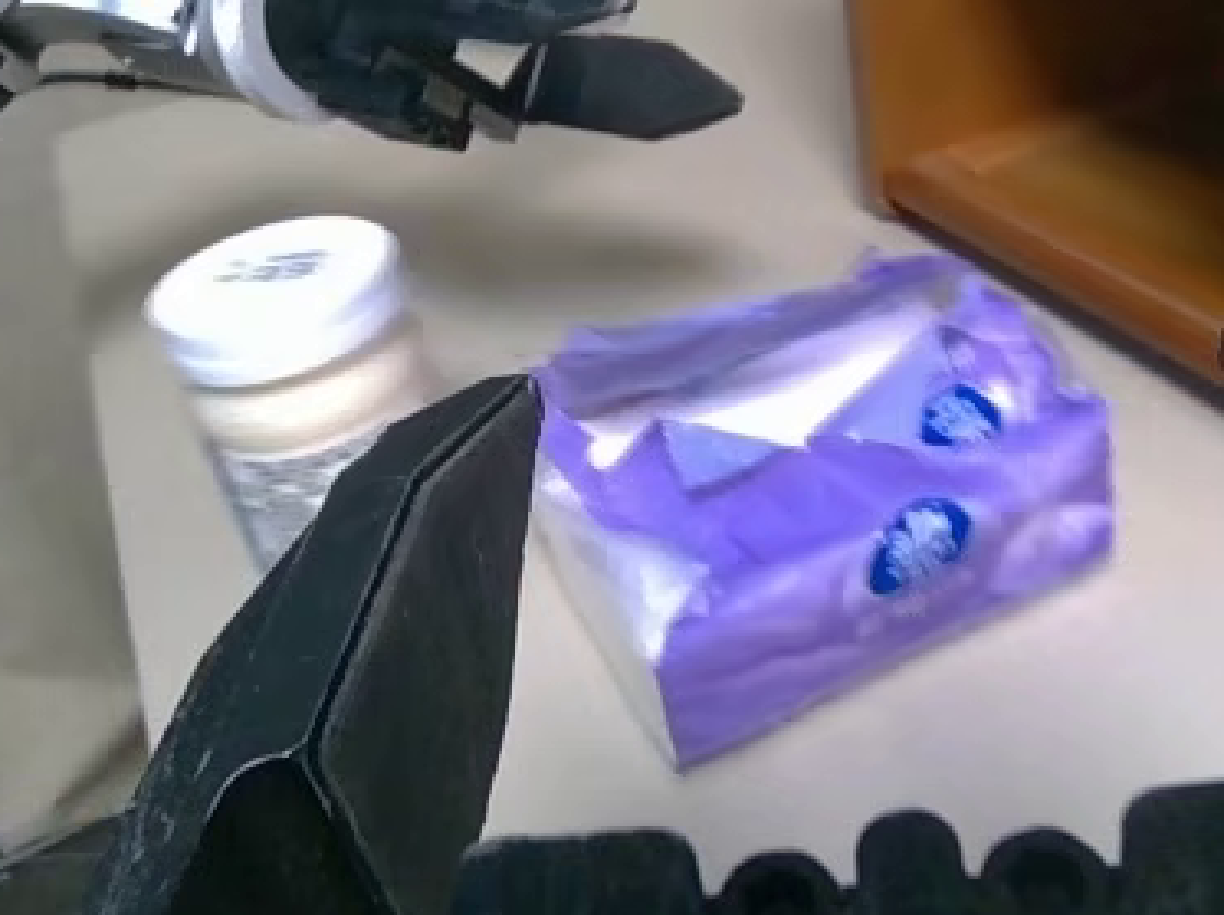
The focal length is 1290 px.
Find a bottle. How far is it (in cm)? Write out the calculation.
Location: (290, 332)
Edge pixels: (202, 424), (414, 328)
Size in pixels = √((414 - 202)² + (424 - 328)²) = 233 px
Actual size ≈ 5.1 cm
Depth = focal length · actual size / size in pixels = 1290 · 5.1 / 233 = 28.2 cm
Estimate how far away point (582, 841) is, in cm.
6.3
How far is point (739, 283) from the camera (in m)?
0.457
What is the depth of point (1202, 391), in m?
0.366
